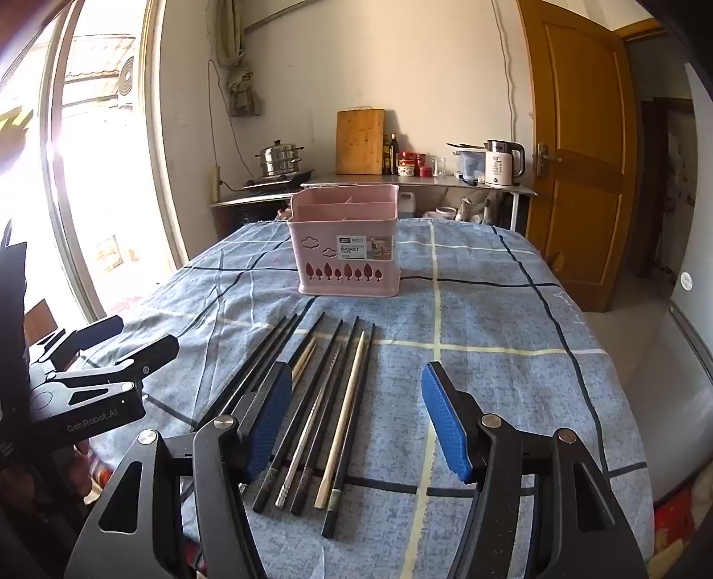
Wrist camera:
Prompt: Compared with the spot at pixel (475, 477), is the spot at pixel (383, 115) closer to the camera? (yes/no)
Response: no

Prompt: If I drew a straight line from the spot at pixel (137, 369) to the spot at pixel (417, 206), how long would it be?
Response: Around 173.0 centimeters.

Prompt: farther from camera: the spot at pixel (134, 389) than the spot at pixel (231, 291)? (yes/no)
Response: no

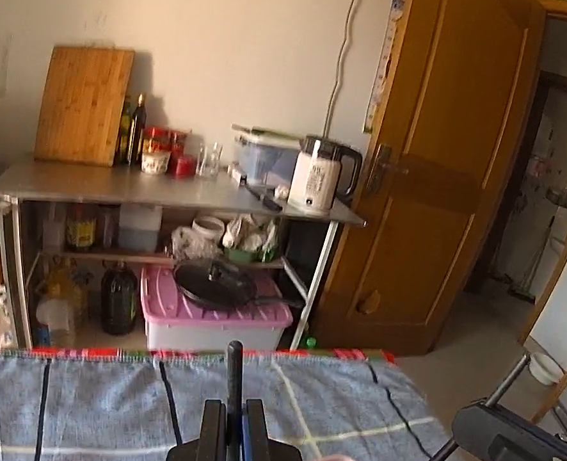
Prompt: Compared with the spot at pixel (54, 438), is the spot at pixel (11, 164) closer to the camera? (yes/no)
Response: no

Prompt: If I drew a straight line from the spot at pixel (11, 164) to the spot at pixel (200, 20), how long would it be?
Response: Around 87.3 centimeters.

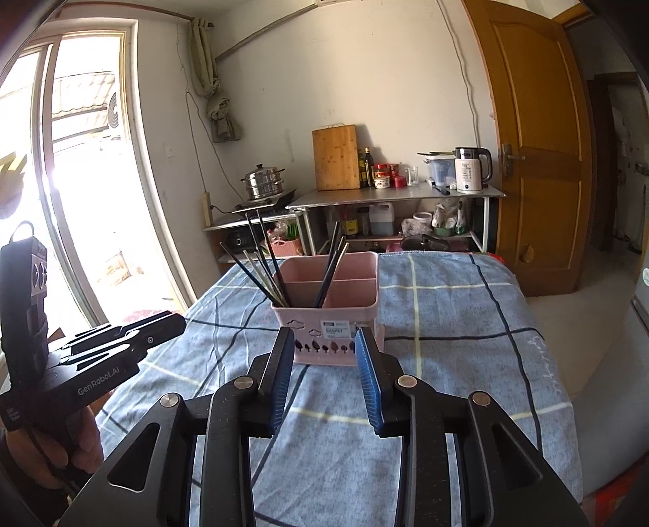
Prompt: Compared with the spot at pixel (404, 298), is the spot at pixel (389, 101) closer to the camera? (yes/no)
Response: no

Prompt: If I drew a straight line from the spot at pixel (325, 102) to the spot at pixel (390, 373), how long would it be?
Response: Around 179.5 centimeters.

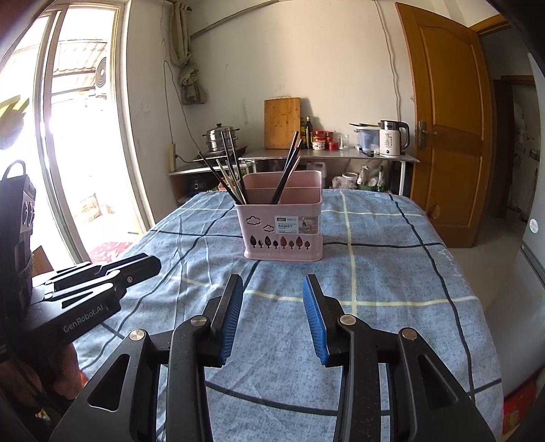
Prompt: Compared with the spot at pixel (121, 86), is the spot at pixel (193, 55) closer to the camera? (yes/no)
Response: no

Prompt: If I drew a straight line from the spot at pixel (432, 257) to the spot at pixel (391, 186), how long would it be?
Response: Around 137.4 centimeters.

